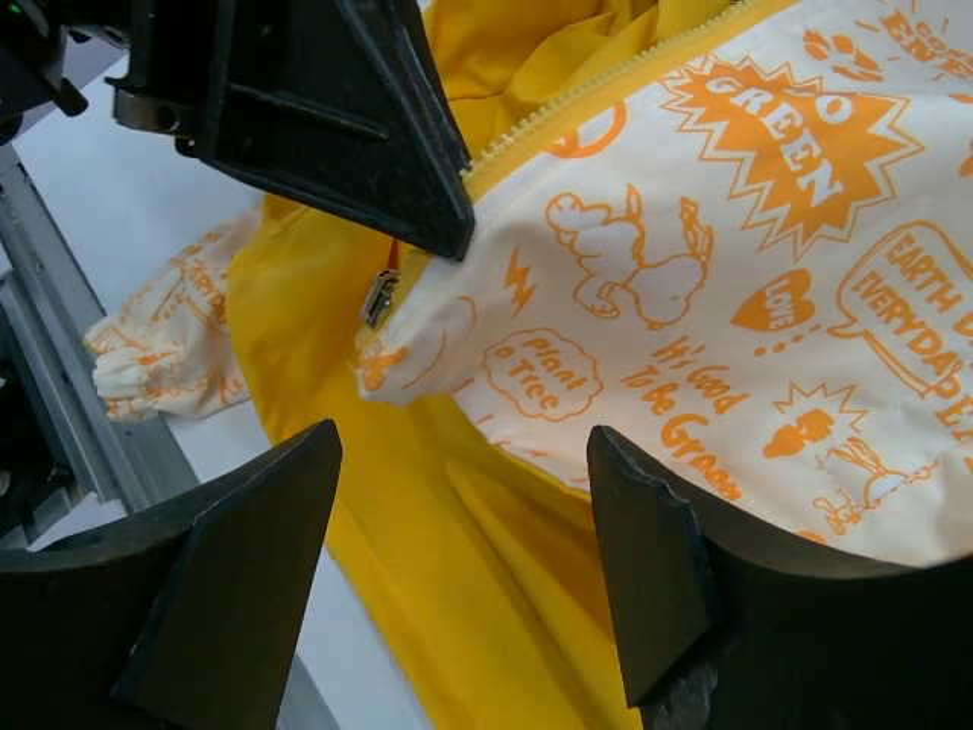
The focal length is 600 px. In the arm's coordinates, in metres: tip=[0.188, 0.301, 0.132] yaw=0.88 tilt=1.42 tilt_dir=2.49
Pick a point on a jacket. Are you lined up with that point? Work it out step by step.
Jacket: pixel (730, 304)
Where the gripper would land if lowered vertically: (540, 539)
Error right in the image ≈ 0.073 m
Error up in the image ≈ 0.045 m
Image right, in the arm's axes = (cos(yaw), sin(yaw)) = (cos(0.88), sin(0.88)) = (0.637, 0.771)
Image up, in the arm's axes = (-sin(yaw), cos(yaw)) = (-0.771, 0.637)
Move = error right × image right + error up × image up = 0.073 × (0.637, 0.771) + 0.045 × (-0.771, 0.637) = (0.012, 0.085) m
Target = tip + move = (0.188, 0.301) + (0.012, 0.085) = (0.200, 0.386) m
Distance to move = √(0.012² + 0.085²) = 0.086 m
Lined up (within 0.02 m)? 0.086 ≥ 0.02, so no
